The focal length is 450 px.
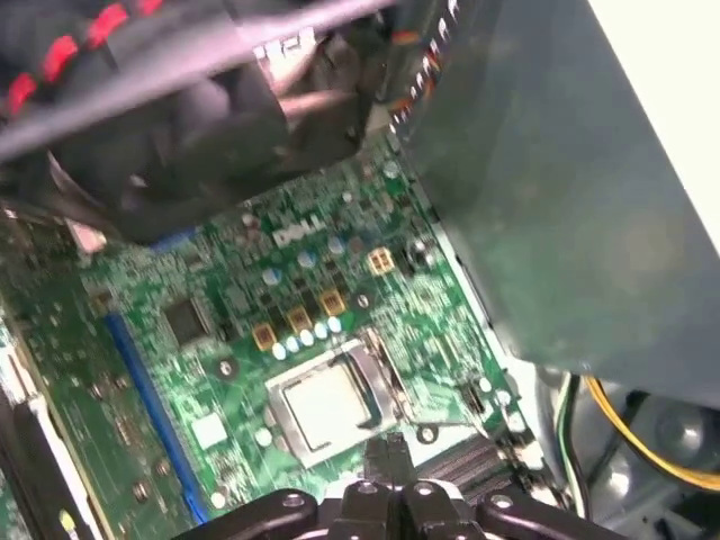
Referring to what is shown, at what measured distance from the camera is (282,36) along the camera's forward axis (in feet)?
0.284

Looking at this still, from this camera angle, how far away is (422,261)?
0.763 feet

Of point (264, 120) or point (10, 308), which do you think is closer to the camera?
point (264, 120)

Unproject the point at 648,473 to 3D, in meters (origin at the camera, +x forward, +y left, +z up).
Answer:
(0.246, -0.161, -0.111)

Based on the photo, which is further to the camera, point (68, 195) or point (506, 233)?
point (506, 233)

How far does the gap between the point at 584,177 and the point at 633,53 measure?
0.112ft

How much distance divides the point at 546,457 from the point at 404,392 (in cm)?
8.8

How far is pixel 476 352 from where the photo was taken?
233mm

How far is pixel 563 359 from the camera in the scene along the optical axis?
18.3cm

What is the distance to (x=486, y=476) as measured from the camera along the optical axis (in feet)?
0.739

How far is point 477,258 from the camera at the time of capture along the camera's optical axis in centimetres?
22.1

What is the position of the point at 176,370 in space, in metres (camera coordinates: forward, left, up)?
(0.216, 0.090, -0.046)

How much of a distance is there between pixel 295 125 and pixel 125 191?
6.4cm

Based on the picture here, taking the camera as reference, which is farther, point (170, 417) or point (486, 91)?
point (170, 417)

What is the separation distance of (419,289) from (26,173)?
17.3cm

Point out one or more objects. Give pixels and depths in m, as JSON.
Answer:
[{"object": "motherboard", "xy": [224, 326], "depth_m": 0.219}, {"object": "cpu", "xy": [323, 398], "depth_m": 0.217}]

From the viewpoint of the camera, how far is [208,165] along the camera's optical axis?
0.426 ft

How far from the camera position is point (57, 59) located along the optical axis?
0.081m
